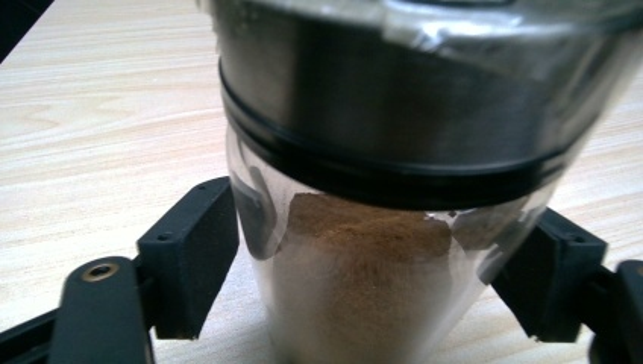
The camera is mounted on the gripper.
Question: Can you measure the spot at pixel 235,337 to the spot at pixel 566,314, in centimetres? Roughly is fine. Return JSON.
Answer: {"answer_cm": 10}

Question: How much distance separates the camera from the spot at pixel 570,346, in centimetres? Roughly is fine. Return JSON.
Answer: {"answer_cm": 10}

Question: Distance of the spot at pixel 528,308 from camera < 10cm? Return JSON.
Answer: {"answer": true}

